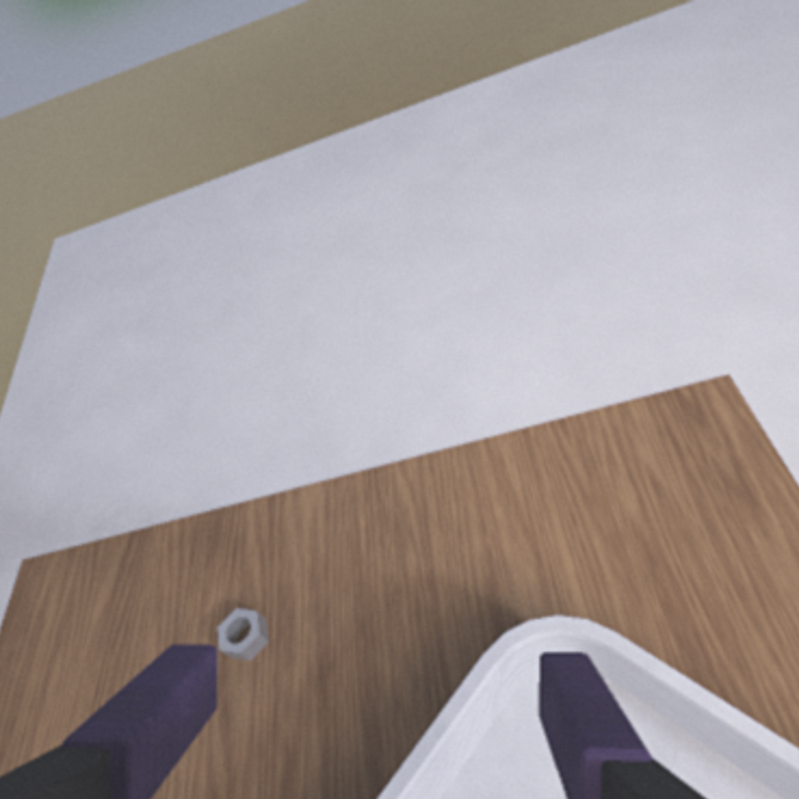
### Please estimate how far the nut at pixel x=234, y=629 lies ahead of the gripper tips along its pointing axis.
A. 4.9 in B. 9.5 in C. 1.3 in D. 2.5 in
A

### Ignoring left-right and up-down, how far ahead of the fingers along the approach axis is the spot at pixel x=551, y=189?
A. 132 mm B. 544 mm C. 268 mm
C

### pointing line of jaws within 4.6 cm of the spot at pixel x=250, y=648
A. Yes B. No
B

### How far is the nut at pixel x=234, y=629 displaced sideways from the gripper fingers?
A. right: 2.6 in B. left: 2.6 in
B

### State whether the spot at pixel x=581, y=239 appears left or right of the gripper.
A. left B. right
B

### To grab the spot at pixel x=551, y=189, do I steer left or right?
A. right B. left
A

